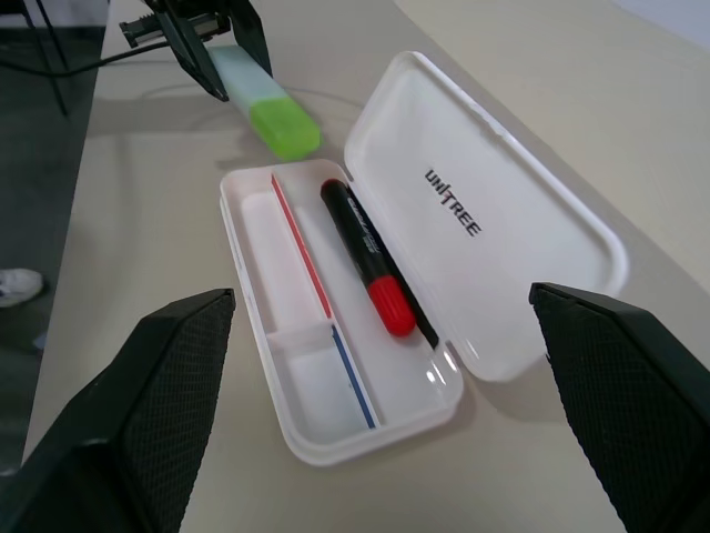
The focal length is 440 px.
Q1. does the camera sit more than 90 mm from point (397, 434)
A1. Yes

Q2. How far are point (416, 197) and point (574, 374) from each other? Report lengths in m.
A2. 0.178 m

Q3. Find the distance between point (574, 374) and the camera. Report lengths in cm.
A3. 8.3 cm

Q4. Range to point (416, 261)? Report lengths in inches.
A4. 9.8 in

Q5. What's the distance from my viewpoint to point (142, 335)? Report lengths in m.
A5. 0.070 m

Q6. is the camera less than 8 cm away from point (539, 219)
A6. No

